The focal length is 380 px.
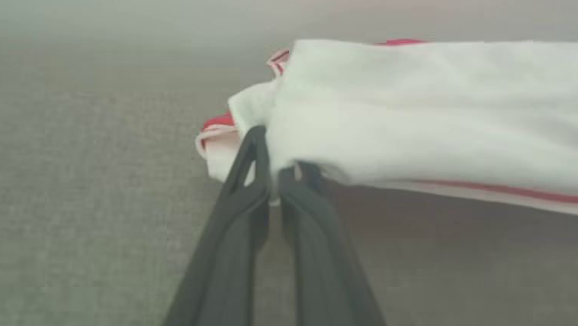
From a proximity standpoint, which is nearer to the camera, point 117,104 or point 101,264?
point 101,264

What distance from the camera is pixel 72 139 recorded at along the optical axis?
0.681ft

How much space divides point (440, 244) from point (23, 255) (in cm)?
19.8

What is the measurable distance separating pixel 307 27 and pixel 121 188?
0.276 meters

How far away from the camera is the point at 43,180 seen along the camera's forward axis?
7.35 inches

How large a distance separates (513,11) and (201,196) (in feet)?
1.207

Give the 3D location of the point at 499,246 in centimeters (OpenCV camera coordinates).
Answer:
(11.5, 4.5, 21.3)

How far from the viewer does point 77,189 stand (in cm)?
18.7

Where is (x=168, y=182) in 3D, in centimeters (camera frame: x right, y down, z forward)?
(-6.4, 1.0, 20.0)

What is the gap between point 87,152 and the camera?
0.204 meters

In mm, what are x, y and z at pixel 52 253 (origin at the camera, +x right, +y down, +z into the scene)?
(-102, 38, 165)

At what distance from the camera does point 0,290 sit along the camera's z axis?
0.497 ft

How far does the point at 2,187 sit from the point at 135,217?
0.218ft

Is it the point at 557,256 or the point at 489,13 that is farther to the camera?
the point at 489,13

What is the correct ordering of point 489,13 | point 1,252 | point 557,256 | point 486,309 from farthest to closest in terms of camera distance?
point 489,13 → point 557,256 → point 486,309 → point 1,252

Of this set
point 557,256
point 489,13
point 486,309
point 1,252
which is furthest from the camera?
point 489,13

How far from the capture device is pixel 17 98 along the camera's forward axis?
22.2 centimetres

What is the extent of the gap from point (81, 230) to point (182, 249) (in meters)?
0.046

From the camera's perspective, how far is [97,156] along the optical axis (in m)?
0.203

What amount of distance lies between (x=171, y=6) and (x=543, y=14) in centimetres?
39.2

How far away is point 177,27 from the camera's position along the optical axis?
40.1 cm

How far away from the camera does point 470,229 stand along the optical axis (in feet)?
0.711

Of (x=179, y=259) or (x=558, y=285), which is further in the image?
(x=558, y=285)
